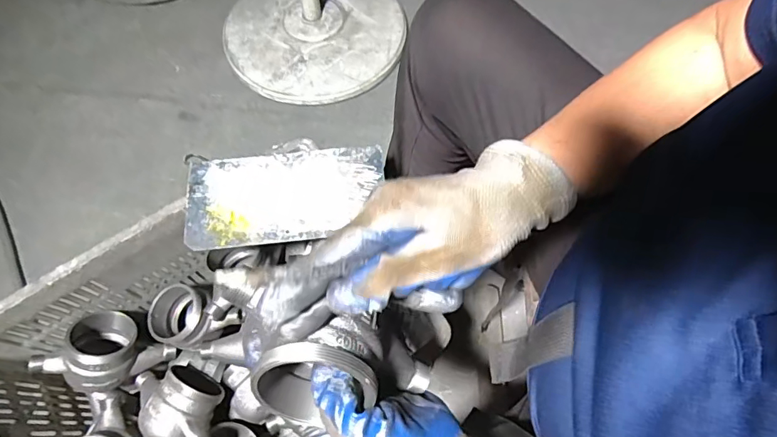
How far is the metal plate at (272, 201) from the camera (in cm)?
56.2
